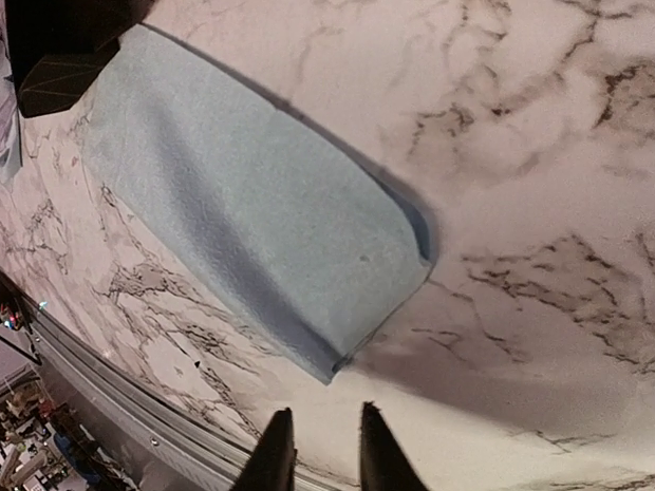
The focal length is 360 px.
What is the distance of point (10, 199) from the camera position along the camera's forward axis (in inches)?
9.54

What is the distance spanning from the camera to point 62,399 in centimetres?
50.1

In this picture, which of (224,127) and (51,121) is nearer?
(224,127)

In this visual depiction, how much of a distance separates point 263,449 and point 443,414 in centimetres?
5.7

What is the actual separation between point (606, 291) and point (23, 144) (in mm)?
308

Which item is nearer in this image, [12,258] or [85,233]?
[85,233]

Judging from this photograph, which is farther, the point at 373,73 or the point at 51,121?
the point at 51,121

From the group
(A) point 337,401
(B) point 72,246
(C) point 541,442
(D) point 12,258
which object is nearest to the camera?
(C) point 541,442

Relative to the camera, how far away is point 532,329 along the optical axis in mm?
77

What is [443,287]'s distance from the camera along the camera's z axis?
8.5 cm

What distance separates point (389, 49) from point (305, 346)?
86mm

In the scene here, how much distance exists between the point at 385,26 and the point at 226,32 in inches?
1.78

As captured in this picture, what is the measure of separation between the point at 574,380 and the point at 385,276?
0.06 meters

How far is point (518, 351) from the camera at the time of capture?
81mm

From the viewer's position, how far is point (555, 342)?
0.248 ft

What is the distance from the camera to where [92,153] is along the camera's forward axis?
0.423 feet

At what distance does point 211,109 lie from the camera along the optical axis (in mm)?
97

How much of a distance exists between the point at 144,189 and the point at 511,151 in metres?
0.12

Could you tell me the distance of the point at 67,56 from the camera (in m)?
0.09

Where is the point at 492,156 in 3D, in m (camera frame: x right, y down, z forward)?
(0.034, -0.018, 0.069)

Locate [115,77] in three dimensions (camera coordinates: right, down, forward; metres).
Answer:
(-0.079, -0.063, 0.111)

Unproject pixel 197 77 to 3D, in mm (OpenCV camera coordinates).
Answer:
(-38, -49, 95)

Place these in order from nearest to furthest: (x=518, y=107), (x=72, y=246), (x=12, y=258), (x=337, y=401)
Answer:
(x=518, y=107), (x=337, y=401), (x=72, y=246), (x=12, y=258)
